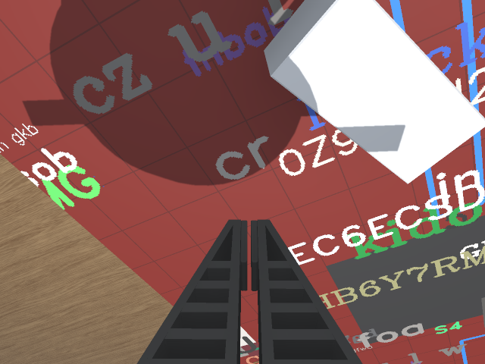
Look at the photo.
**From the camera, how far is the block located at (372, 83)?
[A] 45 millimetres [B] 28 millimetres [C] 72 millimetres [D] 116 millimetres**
[D] 116 millimetres

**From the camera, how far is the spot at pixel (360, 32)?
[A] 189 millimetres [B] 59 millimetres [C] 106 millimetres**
[C] 106 millimetres

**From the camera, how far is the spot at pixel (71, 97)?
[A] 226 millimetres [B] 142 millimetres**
[B] 142 millimetres

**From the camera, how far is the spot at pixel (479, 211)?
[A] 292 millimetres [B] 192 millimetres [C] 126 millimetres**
[B] 192 millimetres

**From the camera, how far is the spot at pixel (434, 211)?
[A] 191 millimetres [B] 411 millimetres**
[A] 191 millimetres

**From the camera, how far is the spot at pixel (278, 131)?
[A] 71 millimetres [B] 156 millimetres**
[B] 156 millimetres

